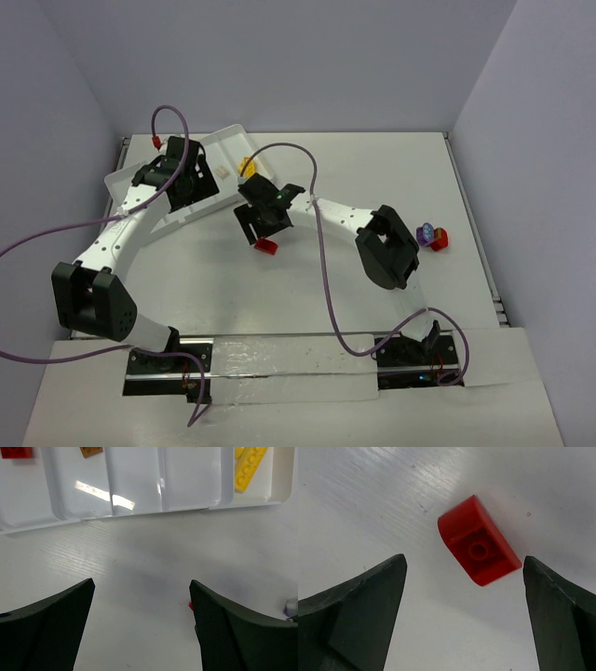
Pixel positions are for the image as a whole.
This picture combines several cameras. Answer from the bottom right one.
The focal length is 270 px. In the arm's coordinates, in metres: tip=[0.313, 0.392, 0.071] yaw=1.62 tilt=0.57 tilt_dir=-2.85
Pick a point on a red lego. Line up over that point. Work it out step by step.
Red lego: at (479, 541)
Spot straight below the gripper: (471, 544)
Error right in the image ≈ 0.005 m
Error up in the image ≈ 0.003 m
Image right, in the arm's axes = (cos(yaw), sin(yaw)) = (cos(1.62), sin(1.62)) = (-0.049, 0.999)
Image up, in the arm's axes = (-sin(yaw), cos(yaw)) = (-0.999, -0.049)
Move = error right × image right + error up × image up = 0.005 × (-0.049, 0.999) + 0.003 × (-0.999, -0.049) = (-0.003, 0.005) m
Target = tip + move = (0.313, 0.392) + (-0.003, 0.005) = (0.310, 0.397) m
Length of the move = √((-0.003)² + 0.005²) = 0.006 m
Lined up already (within 0.02 m)? 0.006 < 0.02, so yes
